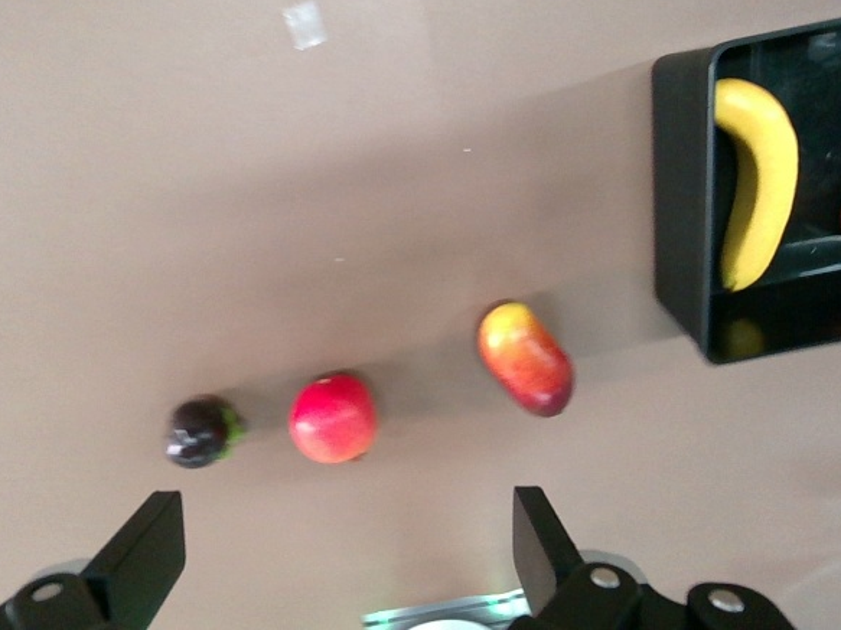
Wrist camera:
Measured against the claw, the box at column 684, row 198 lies right.
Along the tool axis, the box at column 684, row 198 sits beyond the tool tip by 28.2 cm.
